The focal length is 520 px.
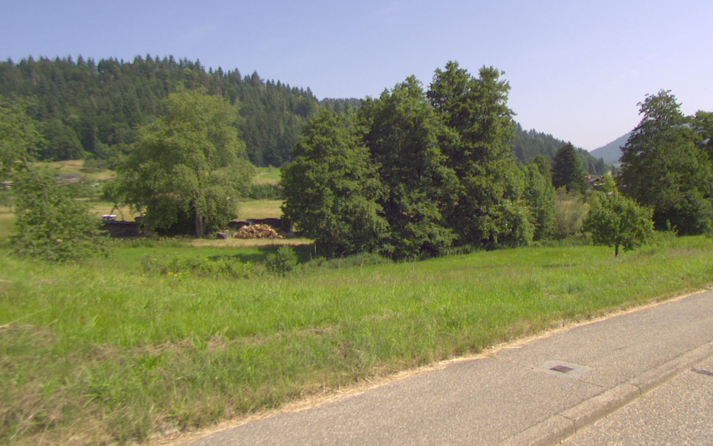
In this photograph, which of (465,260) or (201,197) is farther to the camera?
(201,197)

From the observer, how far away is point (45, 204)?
38243 millimetres

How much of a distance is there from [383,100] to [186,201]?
28.6 m

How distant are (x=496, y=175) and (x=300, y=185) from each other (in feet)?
74.7

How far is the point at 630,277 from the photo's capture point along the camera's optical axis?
375 inches

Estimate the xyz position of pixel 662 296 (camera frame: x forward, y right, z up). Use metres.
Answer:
(7.68, 4.69, -1.08)

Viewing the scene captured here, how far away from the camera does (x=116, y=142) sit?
70583 millimetres

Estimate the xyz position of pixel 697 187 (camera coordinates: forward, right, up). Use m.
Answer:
(60.35, 41.58, 4.19)

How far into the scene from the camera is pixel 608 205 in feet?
118

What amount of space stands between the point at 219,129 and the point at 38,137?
1322 inches

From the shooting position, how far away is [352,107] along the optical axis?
2011 inches

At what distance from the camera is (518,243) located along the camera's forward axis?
176 feet

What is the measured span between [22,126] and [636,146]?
63591 mm

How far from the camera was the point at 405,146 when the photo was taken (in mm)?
53941

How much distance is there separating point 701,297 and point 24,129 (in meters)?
40.8

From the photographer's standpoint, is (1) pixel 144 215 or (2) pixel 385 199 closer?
(2) pixel 385 199

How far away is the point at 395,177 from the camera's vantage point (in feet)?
172

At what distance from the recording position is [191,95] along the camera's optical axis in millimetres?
69661

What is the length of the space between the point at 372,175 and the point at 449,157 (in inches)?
322

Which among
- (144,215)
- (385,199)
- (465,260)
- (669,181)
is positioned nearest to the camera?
(465,260)

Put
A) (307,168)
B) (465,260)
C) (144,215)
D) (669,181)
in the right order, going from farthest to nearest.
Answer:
(144,215) > (669,181) > (307,168) > (465,260)

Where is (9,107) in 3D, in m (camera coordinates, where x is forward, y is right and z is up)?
(35.90, -22.88, 7.41)

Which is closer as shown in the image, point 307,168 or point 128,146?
point 307,168
